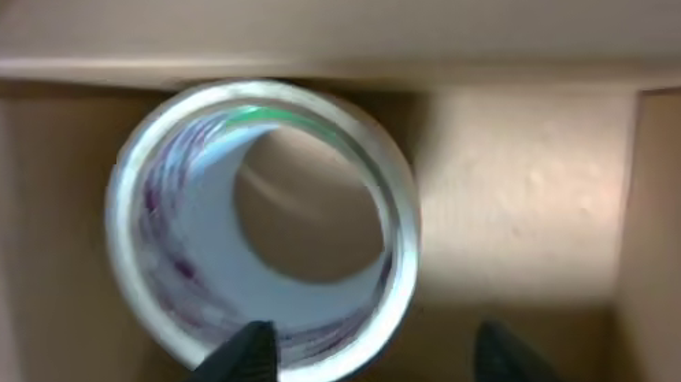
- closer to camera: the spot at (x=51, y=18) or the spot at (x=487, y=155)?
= spot at (x=51, y=18)
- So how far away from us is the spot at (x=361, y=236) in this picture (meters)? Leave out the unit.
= 0.203
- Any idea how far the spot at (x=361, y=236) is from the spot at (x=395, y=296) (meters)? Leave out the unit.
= 0.077
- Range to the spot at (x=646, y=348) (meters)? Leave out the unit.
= 0.151
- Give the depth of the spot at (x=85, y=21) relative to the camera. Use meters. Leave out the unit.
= 0.112
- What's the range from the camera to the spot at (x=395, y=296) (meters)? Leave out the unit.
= 0.127
